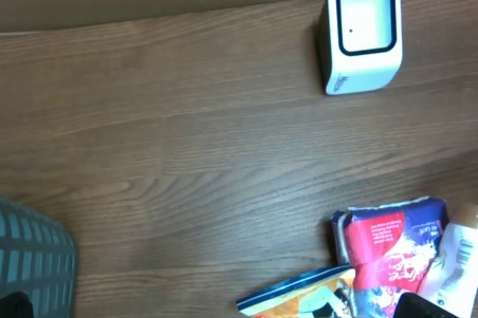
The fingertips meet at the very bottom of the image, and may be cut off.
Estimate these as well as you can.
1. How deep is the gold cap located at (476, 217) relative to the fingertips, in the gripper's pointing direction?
9.2in
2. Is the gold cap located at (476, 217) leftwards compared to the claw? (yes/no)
no
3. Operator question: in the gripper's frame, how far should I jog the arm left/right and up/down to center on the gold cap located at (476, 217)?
right 11.0in and down 4.2in
